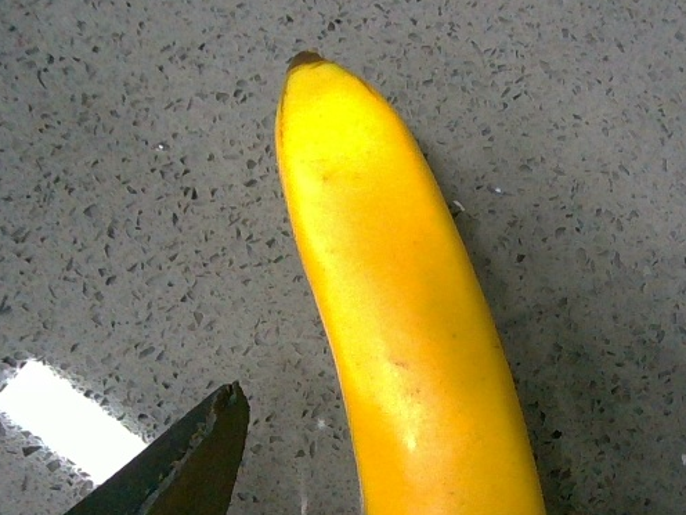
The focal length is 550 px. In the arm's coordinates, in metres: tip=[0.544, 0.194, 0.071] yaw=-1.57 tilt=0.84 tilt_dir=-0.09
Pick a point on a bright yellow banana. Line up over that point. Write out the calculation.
Bright yellow banana: pixel (455, 512)
Where the gripper would land: (452, 393)
Gap right in the image ≈ 0.000 m
Gap up in the image ≈ -0.020 m
Image right, in the arm's axes = (cos(yaw), sin(yaw)) = (cos(-1.57), sin(-1.57)) = (0.001, -1.000)
Image up, in the arm's axes = (-sin(yaw), cos(yaw)) = (1.000, 0.001)
Move = gap right * image right + gap up * image up = 0.000 * (0.001, -1.000) + (-0.020) * (1.000, 0.001) = (-0.020, 0.000) m
Target = tip + move = (0.544, 0.194) + (-0.020, 0.000) = (0.524, 0.194) m
Distance to move = sqrt((-0.020)^2 + 0.000^2) = 0.02000 m
Lined up to begin with (within 0.02 m)? 0.02000 >= 0.02, so no
